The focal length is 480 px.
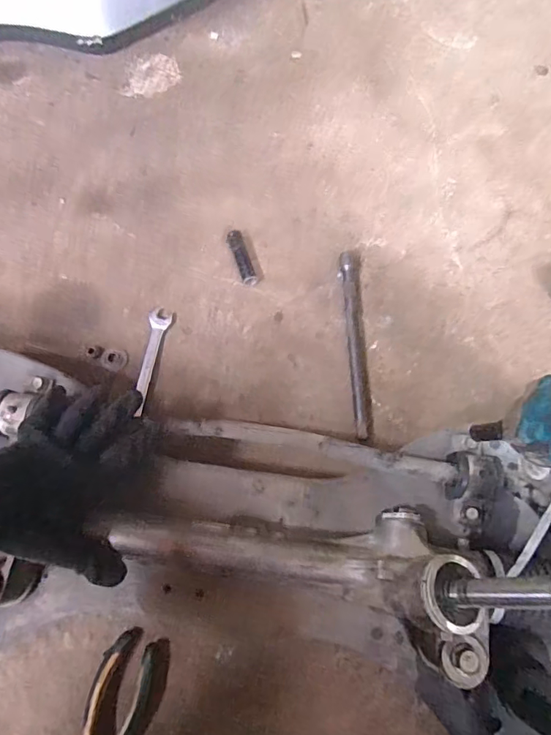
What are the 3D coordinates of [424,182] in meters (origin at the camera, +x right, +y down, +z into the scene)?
(0.218, -0.270, 0.694)

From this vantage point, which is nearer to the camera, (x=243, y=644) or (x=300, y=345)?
(x=243, y=644)

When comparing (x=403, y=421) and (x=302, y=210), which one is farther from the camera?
(x=302, y=210)

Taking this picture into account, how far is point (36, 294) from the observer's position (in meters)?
0.61

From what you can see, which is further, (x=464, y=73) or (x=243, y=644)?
(x=464, y=73)

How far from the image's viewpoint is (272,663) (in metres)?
0.48

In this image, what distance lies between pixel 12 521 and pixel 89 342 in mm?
254

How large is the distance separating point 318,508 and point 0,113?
2.362 feet

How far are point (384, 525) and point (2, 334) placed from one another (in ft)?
1.63

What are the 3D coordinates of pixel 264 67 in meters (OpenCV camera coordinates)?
(-0.018, -0.479, 0.758)

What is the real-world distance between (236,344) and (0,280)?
313 mm

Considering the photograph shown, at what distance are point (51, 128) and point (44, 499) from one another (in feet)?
1.87

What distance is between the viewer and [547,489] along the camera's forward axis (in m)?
0.47

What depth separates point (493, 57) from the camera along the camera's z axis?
2.565 ft

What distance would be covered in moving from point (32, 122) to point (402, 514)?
73.9 centimetres

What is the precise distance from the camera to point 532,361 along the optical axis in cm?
60.2

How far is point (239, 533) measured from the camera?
431mm

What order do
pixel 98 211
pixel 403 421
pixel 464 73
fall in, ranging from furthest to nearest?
1. pixel 464 73
2. pixel 98 211
3. pixel 403 421

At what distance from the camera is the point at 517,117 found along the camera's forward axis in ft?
2.41

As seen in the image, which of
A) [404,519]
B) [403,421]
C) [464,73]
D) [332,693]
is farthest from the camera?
[464,73]

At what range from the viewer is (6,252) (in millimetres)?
627

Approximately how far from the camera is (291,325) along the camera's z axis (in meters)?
0.61

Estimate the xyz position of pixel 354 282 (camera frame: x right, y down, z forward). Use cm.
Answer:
(10.2, -11.0, 61.7)
